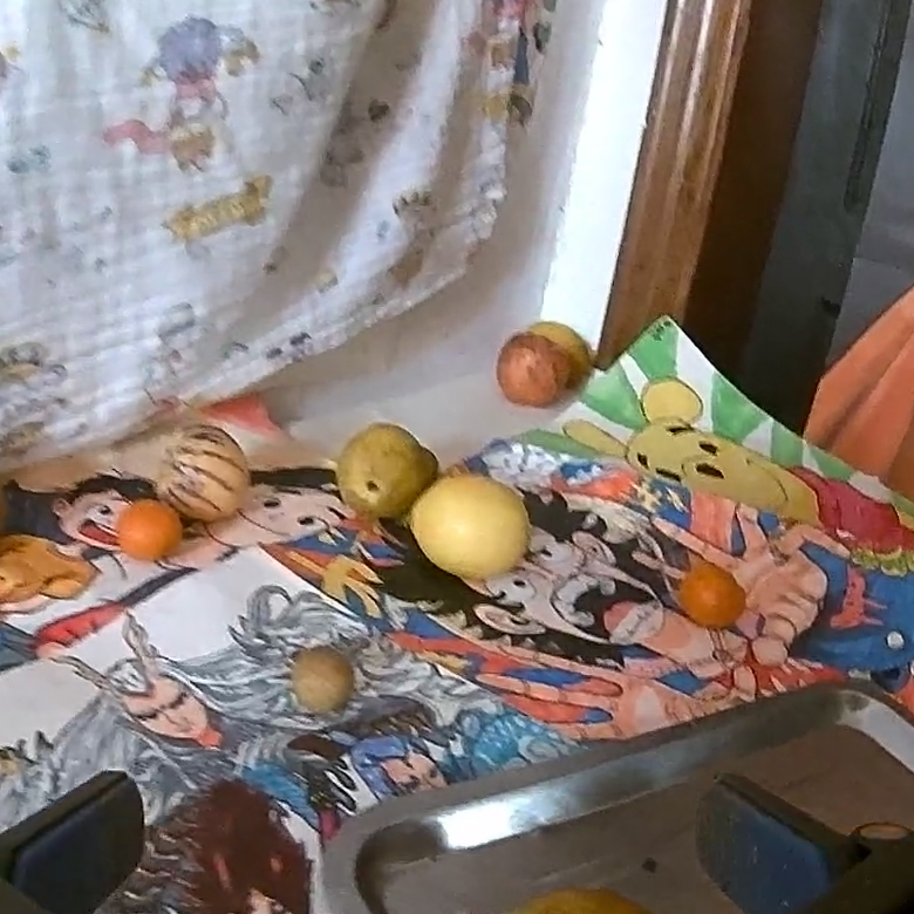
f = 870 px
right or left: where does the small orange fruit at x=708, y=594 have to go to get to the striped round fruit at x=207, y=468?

left

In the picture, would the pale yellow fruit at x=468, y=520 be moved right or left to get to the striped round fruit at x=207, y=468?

left

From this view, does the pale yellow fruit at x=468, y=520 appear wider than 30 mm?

yes

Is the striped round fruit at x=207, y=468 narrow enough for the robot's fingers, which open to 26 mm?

no

